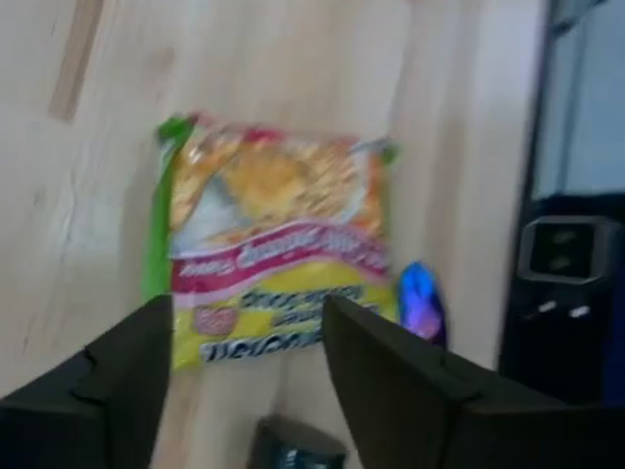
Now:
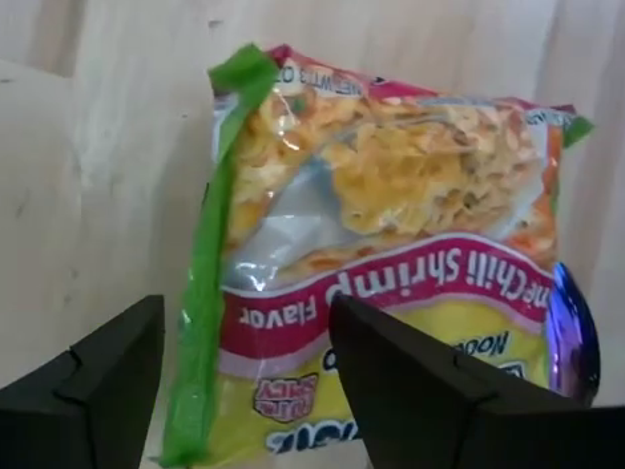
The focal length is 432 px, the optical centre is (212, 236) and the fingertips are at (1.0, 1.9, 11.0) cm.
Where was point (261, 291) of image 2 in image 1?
[193, 255]
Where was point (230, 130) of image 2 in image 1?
[167, 160]
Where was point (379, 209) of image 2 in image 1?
[260, 204]
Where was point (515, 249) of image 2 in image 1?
[355, 227]
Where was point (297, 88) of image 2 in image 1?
[203, 136]
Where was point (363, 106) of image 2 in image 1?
[243, 145]
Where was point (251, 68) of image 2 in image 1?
[178, 126]
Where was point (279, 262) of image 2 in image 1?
[203, 237]
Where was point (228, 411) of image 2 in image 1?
[178, 332]
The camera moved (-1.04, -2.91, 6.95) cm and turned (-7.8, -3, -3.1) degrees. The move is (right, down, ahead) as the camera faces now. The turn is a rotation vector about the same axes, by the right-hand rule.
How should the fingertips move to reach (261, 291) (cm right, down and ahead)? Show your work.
Same point in image 1: (193, 255)
Lens distortion: small
Without the rotation = (193, 255) rotated by (7.8, 3, 3.1) degrees = (216, 196)
Parallax in y = 196 - 291 = -95 px
Pixels from centre = 196 - 236 = -40 px
Depth = (focal length · move down - pixels from centre · move ahead) / parallax = (432 · (-2.91) - (-40) · 6.95) / (-95) = (-1257.12 - (-278)) / (-95) = -979.12 / (-95) = 10.3 cm
Right of the camera = (x - centre x) · depth / focal length = (261 - 212) · 10.3 / 432 = 1.2 cm
Down from the camera = (y - centre y) · depth / focal length = (291 - 236) · 10.3 / 432 = 1.3 cm
Offset = (right, down, depth) - fingertips = (1.2, 1.3, 10.3) - (1.0, 1.9, 11.0) = (0.2, -0.6, -0.7) cm
Between the fingers? yes
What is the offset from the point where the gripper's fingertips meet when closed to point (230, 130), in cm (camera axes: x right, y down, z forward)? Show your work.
Same point in image 1: (167, 160)
Lens distortion: small
Without the rotation = (167, 160) rotated by (7.8, 3, 3.1) degrees = (195, 96)
Parallax in x = 195 - 230 = -35 px
Pixels from centre = 195 - 212 = -17 px
Depth = (focal length · move right - pixels from centre · move ahead) / parallax = (432 · (-1.04) - (-17) · 6.95) / (-35) = (-449.28 - (-118.15)) / (-35) = -331.13 / (-35) = 9.5 cm
Right of the camera = (x - centre x) · depth / focal length = (230 - 212) · 9.5 / 432 = 0.4 cm
Down from the camera = (y - centre y) · depth / focal length = (130 - 236) · 9.5 / 432 = -2.3 cm
Offset = (right, down, depth) - fingertips = (0.4, -2.3, 9.5) - (1.0, 1.9, 11.0) = (-0.6, -4.2, -1.5) cm
Between the fingers? no
